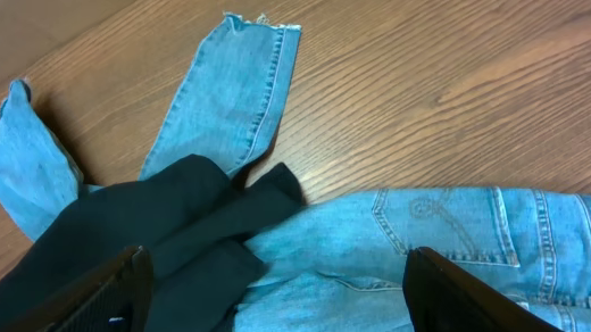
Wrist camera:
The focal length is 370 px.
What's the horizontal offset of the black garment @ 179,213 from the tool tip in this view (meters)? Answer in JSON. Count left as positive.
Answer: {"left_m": 0.111}
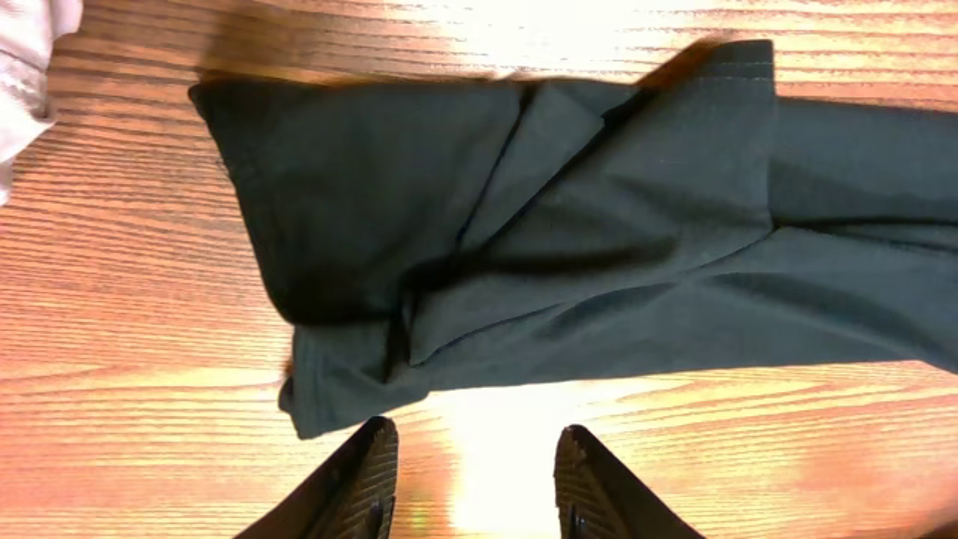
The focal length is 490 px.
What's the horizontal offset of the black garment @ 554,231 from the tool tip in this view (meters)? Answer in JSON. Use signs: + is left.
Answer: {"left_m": -0.037}
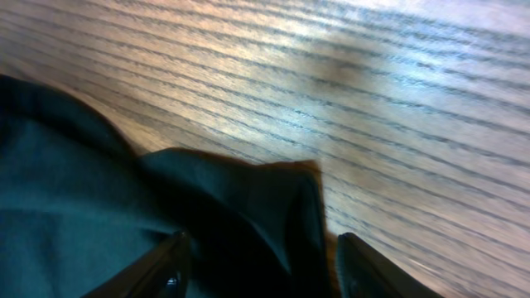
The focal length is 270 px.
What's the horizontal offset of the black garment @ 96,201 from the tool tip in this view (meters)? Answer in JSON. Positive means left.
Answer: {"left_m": 0.074}
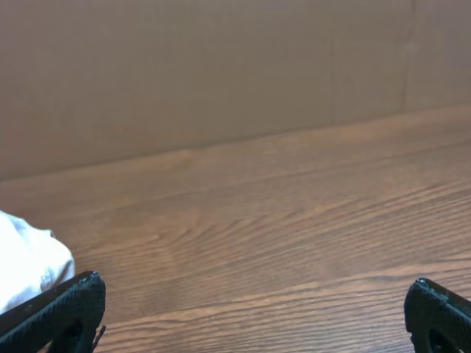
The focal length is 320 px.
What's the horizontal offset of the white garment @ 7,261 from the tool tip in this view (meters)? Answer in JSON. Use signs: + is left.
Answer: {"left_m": 0.203}
